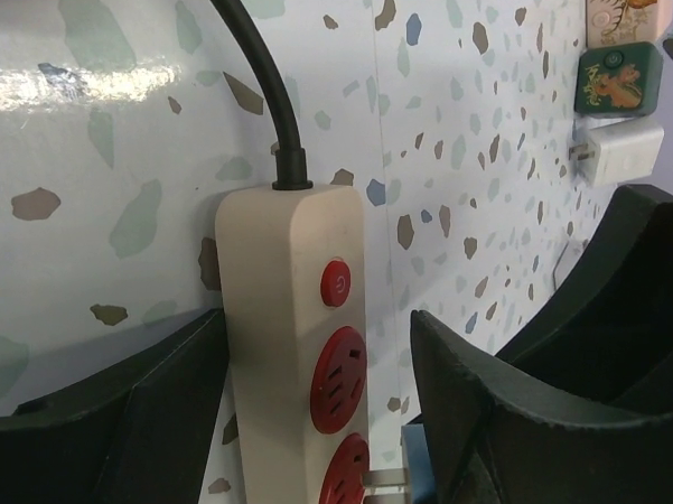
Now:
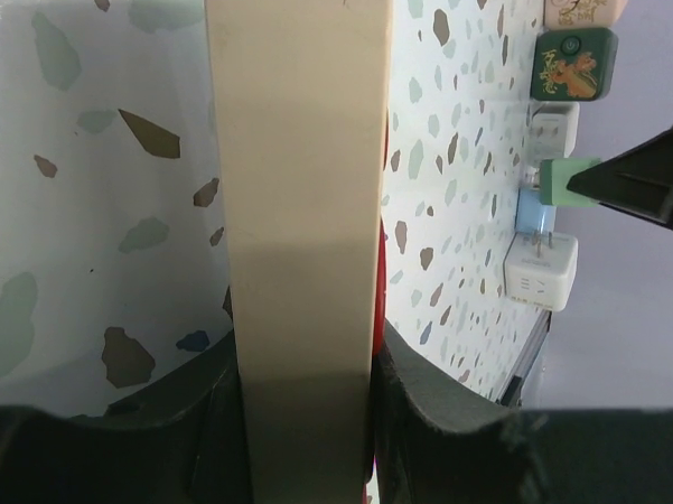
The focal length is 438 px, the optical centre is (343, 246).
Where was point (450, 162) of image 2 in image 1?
[492, 161]
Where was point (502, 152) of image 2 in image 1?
[547, 161]
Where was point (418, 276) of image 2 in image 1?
[462, 263]
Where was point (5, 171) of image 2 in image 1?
[150, 104]
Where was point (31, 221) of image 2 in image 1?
[162, 142]
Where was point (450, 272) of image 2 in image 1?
[495, 268]
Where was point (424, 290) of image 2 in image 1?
[469, 279]
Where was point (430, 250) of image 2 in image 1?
[474, 240]
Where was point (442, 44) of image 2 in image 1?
[482, 52]
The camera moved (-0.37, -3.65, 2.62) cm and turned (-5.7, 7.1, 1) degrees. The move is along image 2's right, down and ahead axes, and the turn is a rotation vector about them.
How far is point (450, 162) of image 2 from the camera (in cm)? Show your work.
Match in image 1: (492, 161)
Lens distortion: small
Corrected for the turn = (492, 161) rotated by (5.7, -7.1, -1) degrees = (435, 116)
Disparity in y = 116 - 162 = -46 px
Pixels from centre = 116 - 246 = -130 px
Depth = (focal length · move down - pixels from centre · move ahead) / disparity = (438 · (-3.65) - (-130) · 2.62) / (-46) = (-1598.7 - (-340.6)) / (-46) = -1258.1 / (-46) = 27.3 cm
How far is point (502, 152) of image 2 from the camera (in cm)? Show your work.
Match in image 1: (547, 161)
Lens distortion: small
Corrected for the turn = (547, 161) rotated by (5.7, -7.1, -1) degrees = (486, 117)
Disparity in y = 117 - 152 = -35 px
Pixels from centre = 117 - 246 = -129 px
Depth = (focal length · move down - pixels from centre · move ahead) / disparity = (438 · (-3.65) - (-129) · 2.62) / (-35) = (-1598.7 - (-337.98)) / (-35) = -1260.72 / (-35) = 36.0 cm
